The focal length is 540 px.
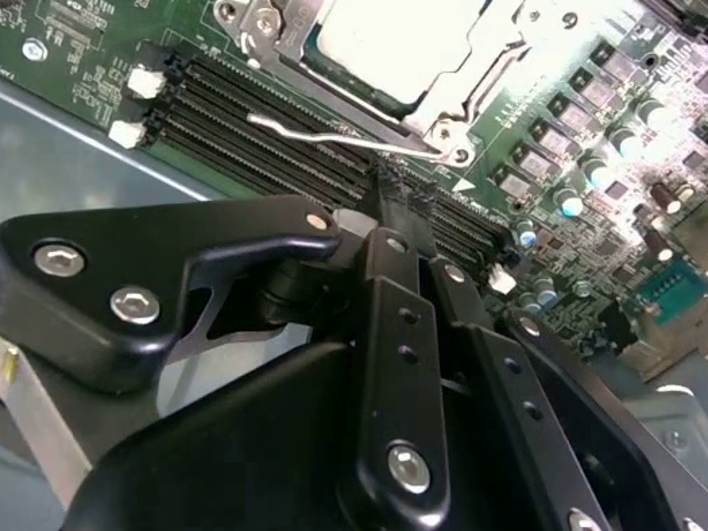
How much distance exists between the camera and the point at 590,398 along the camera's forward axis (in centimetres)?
10.2

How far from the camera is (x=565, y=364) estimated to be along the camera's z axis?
10.9 cm

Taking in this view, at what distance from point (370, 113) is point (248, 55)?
4.5 cm

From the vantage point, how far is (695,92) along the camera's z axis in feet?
0.584

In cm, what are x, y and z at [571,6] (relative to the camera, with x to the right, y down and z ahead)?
(6.7, -8.1, 16.2)

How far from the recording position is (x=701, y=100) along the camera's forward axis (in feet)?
0.589

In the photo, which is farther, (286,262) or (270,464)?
(286,262)

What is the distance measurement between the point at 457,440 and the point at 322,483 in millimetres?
25

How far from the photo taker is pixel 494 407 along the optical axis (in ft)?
0.273

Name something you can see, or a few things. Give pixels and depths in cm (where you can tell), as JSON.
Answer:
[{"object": "thin silvery wire locking lever", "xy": [327, 136]}, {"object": "green circuit board", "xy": [84, 4], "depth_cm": 16.9}]

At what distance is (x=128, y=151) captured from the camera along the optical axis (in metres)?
0.196

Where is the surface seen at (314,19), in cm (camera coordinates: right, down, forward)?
(-1.2, -7.6, 16.2)

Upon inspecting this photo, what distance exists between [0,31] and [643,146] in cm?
22.7

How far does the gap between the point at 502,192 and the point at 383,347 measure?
138mm

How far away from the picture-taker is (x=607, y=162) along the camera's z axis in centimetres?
19.1

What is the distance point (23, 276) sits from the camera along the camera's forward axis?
0.067 m

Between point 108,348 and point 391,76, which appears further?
point 391,76
